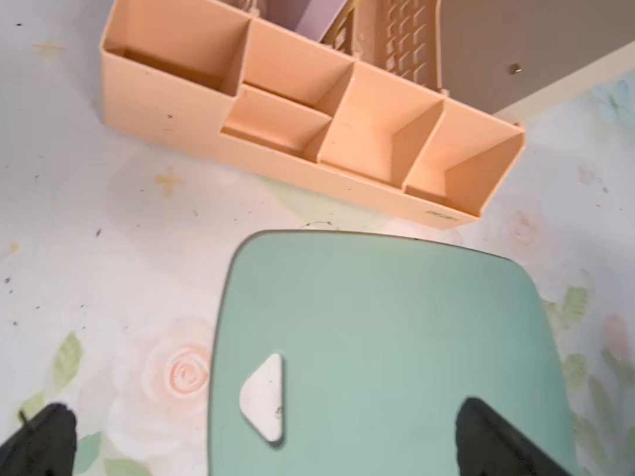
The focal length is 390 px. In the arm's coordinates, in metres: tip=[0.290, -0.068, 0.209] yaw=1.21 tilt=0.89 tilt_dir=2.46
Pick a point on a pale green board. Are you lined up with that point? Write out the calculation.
Pale green board: at (403, 325)
Spot straight below the gripper: (156, 366)
Gap right in the image ~ 0.206 m
Gap up in the image ~ 0.026 m
Image right, in the arm's axes = (cos(yaw), sin(yaw)) = (cos(1.21), sin(1.21)) = (0.353, 0.936)
Image up, in the arm's axes = (-sin(yaw), cos(yaw)) = (-0.936, 0.353)
Move = gap right * image right + gap up * image up = 0.206 * (0.353, 0.936) + 0.026 * (-0.936, 0.353) = (0.048, 0.202) m
Goal = tip + move = (0.290, -0.068) + (0.048, 0.202) = (0.338, 0.134) m
Length of the move = sqrt(0.048**2 + 0.202**2) = 0.208 m
Lined up (within 0.02 m)? 0.208 >= 0.02, so no
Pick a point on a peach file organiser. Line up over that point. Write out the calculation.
Peach file organiser: at (266, 73)
Spot straight below the gripper: (156, 366)
Gap right in the image ~ 0.055 m
Gap up in the image ~ 0.192 m
Image right, in the arm's axes = (cos(yaw), sin(yaw)) = (cos(1.21), sin(1.21)) = (0.353, 0.936)
Image up, in the arm's axes = (-sin(yaw), cos(yaw)) = (-0.936, 0.353)
Move = gap right * image right + gap up * image up = 0.055 * (0.353, 0.936) + 0.192 * (-0.936, 0.353) = (-0.160, 0.119) m
Goal = tip + move = (0.290, -0.068) + (-0.160, 0.119) = (0.130, 0.051) m
Length of the move = sqrt((-0.160)**2 + 0.119**2) = 0.199 m
Lined up before moving (within 0.02 m)? 0.199 >= 0.02, so no
